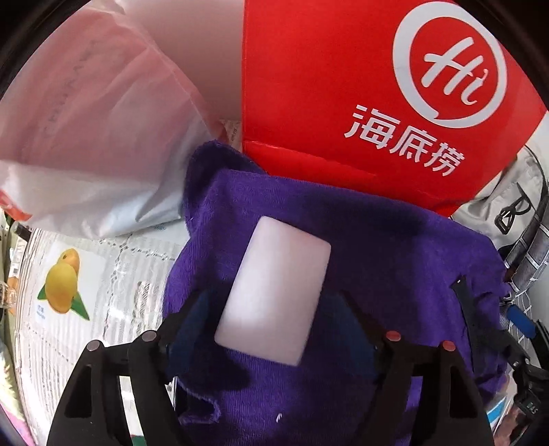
The range from the camera to the probably soft white block is 11.3 centimetres.
Width-wise, the probably soft white block comes in at 4.9 centimetres.
